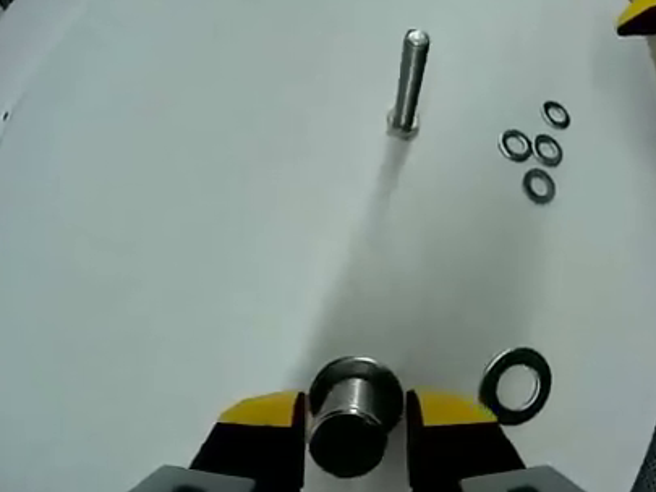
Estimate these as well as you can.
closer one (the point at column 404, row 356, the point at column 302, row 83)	The point at column 404, row 356
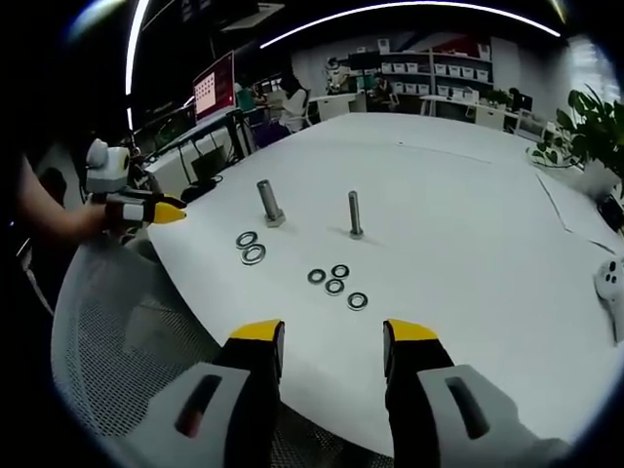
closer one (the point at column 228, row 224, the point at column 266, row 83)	The point at column 228, row 224
